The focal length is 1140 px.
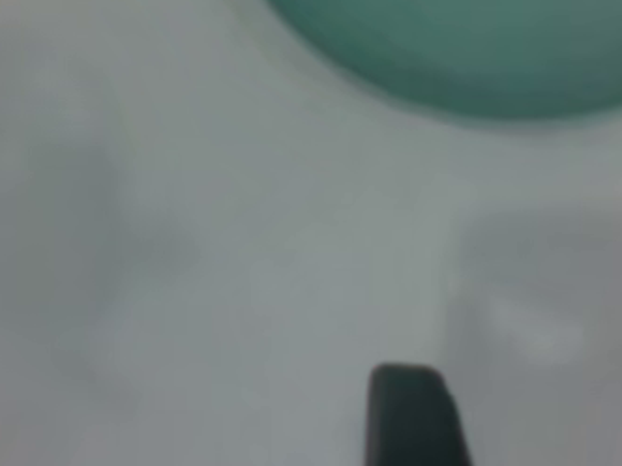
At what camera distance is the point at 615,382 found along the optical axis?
38.2 cm

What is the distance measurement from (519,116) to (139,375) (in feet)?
0.510

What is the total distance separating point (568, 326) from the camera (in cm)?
38.4

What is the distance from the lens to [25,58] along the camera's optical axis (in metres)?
0.405

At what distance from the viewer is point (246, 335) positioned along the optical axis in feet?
1.289

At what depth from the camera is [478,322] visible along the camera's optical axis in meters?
0.387

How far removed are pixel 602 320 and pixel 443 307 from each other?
5.0 centimetres

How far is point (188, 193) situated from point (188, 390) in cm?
6.8

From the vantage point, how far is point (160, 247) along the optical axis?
0.397 m

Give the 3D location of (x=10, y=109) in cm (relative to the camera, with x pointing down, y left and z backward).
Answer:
(-4.5, 10.9, -40.4)

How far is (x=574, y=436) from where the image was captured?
382mm

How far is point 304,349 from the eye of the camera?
0.391m

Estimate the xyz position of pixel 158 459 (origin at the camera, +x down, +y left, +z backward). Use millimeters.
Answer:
(78, 52, -393)

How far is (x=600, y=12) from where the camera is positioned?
383mm

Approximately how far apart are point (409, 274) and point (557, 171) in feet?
0.194

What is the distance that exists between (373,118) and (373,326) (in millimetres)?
71

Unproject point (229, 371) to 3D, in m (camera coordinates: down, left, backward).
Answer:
(0.048, 0.028, -0.393)

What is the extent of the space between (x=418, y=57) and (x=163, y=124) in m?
0.091
